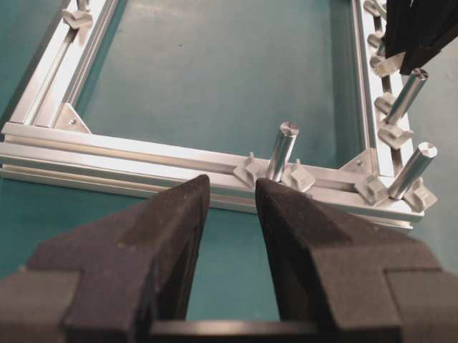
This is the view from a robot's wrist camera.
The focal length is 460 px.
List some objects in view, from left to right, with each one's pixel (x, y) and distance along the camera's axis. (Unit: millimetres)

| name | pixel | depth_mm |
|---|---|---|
| aluminum profile frame | [33, 148] | 321 |
| silver metal bracket | [68, 120] | 346 |
| silver metal bracket | [78, 19] | 390 |
| silver metal bracket | [251, 169] | 324 |
| silver metal rod | [288, 132] | 286 |
| silver metal bracket | [295, 176] | 327 |
| silver metal bracket | [366, 163] | 350 |
| silver metal bracket | [371, 189] | 325 |
| silver metal bracket | [375, 39] | 415 |
| silver metal bracket | [384, 103] | 371 |
| silver metal bracket | [391, 134] | 355 |
| silver metal rod | [418, 77] | 323 |
| silver metal bracket | [420, 199] | 322 |
| silver metal rod | [426, 152] | 286 |

